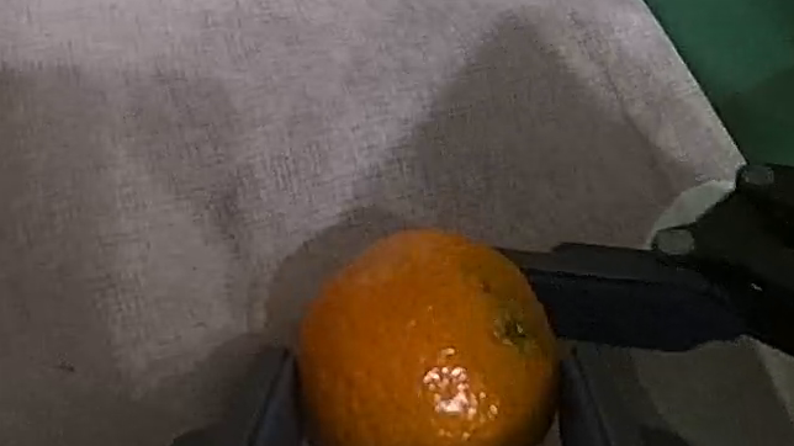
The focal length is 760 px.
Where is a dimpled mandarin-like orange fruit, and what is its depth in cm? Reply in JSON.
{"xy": [425, 366], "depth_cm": 10.4}
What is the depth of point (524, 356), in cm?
11.1
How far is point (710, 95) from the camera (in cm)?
20.1
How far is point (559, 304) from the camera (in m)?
0.138
